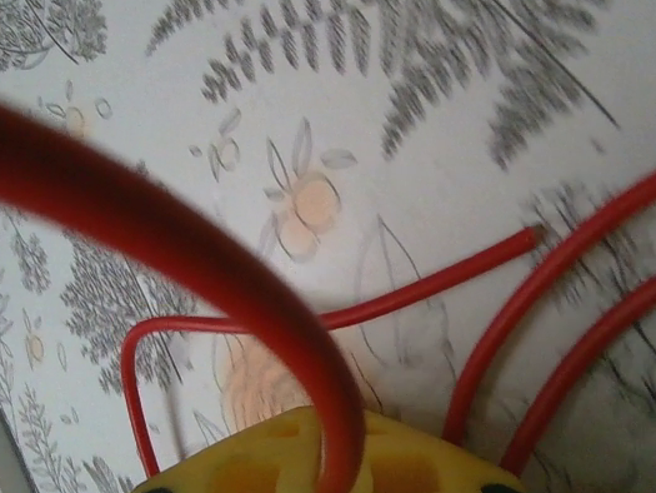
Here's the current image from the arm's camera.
Of the spot at (x=481, y=444) and the spot at (x=191, y=319), the more distant from the viewpoint is the spot at (x=191, y=319).
The spot at (x=93, y=120) lies at roughly 0.13 m from the camera.
Along the camera's viewing axis, the spot at (x=283, y=243) is 0.10 m out.
Along the camera's viewing axis, the spot at (x=59, y=417) is 0.15 m out.
From the viewpoint of this photo, the spot at (x=380, y=257) is 0.09 m away.
In the real scene, the spot at (x=380, y=257) and the spot at (x=481, y=444) are separated by 0.04 m, point to point.
From the lens, the spot at (x=234, y=55) is about 0.10 m away.
